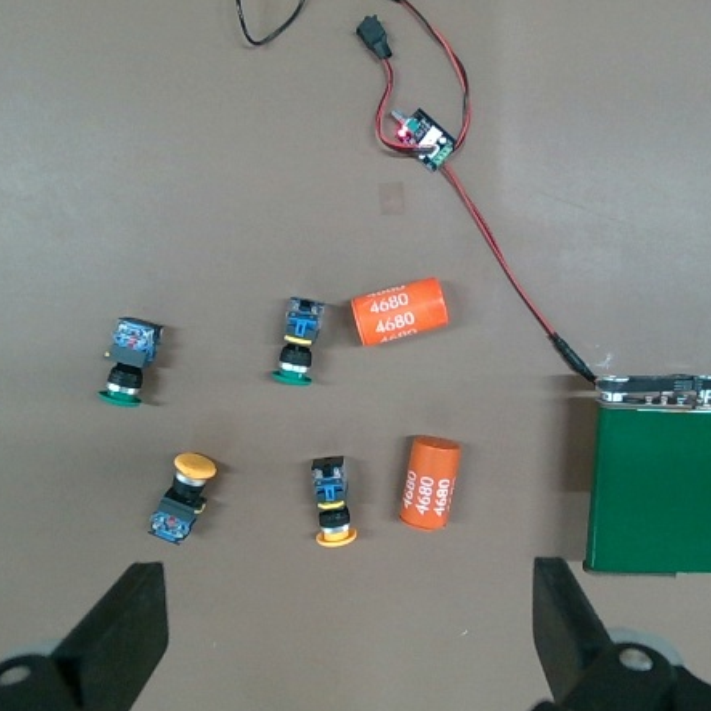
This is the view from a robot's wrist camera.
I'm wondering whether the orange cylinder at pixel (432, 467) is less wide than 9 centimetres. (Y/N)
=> Y
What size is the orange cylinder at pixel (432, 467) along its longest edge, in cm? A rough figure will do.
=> It's about 8 centimetres long.
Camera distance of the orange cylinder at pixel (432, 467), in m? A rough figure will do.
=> Depth: 0.57 metres.
